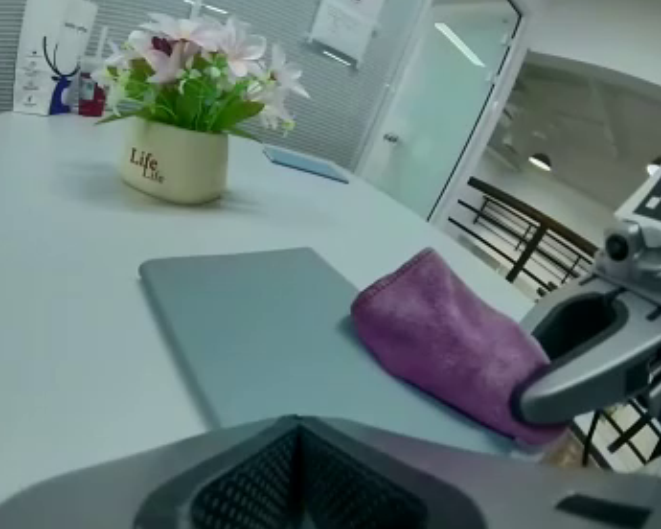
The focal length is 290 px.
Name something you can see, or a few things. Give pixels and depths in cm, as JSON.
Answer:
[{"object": "cloth", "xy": [451, 336], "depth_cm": 15.3}, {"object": "notebook", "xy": [251, 324], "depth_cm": 15.5}]

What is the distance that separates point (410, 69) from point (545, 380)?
6.325ft

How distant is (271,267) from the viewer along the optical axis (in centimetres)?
21.6

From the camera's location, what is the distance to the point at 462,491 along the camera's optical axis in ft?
0.166

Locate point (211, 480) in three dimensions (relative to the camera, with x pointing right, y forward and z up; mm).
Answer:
(-25, 51, -48)

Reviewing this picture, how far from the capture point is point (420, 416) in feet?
0.476

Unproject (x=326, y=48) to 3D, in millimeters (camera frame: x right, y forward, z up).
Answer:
(4, 1218, 1040)

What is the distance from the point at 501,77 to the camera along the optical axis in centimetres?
176.8

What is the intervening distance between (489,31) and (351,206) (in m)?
2.255

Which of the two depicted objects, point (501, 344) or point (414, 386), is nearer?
point (501, 344)

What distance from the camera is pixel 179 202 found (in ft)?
0.916

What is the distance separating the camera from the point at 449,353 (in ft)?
0.495

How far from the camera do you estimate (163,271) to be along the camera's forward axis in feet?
0.528

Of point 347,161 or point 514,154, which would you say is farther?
point 514,154

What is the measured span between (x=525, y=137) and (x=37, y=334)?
4645 millimetres

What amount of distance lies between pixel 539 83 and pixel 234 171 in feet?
14.295

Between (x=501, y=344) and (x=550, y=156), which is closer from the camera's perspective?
(x=501, y=344)

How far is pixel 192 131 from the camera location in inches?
10.15
